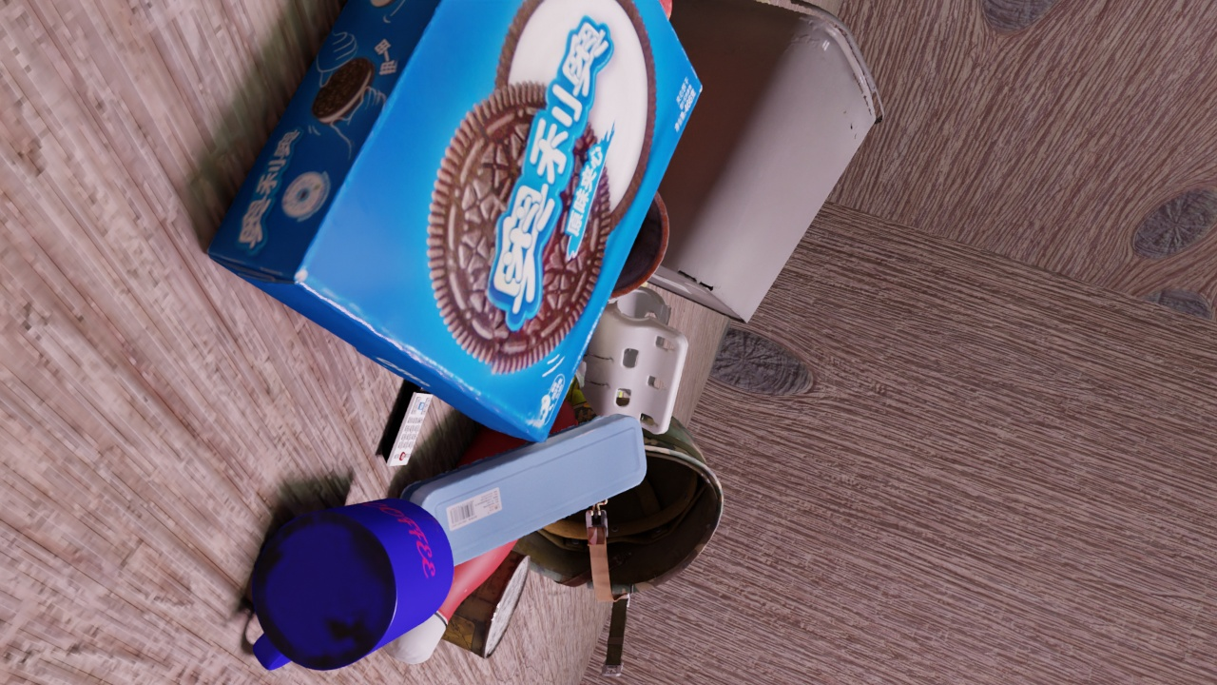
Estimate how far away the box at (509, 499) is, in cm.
66.6
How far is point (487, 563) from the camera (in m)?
0.648
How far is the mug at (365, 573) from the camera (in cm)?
48.5
